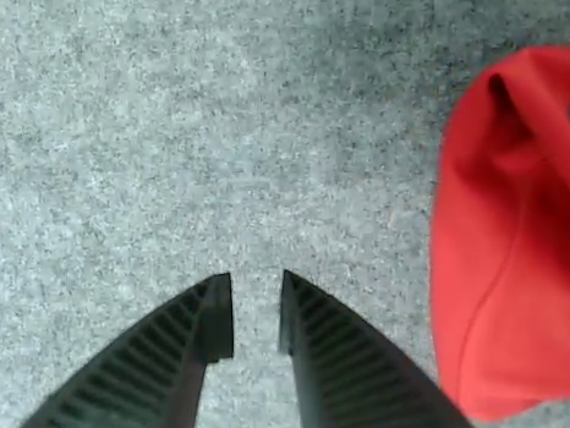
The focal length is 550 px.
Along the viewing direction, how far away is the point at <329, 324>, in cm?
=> 11.3 centimeters.
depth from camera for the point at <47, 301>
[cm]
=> 22.0 centimeters.
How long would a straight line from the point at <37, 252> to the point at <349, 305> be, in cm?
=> 12.3 centimeters.
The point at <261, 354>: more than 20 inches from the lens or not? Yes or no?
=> No.
